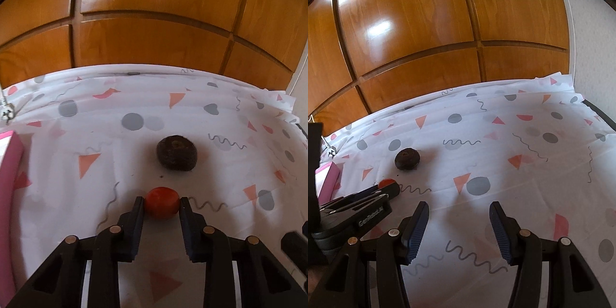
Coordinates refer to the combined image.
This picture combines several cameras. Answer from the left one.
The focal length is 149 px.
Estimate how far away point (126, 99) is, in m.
0.194
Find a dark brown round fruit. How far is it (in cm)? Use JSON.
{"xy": [176, 156], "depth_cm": 14.5}
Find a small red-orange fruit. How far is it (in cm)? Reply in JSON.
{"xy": [162, 206], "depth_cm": 10.7}
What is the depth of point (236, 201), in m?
0.142
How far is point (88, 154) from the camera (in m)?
0.149
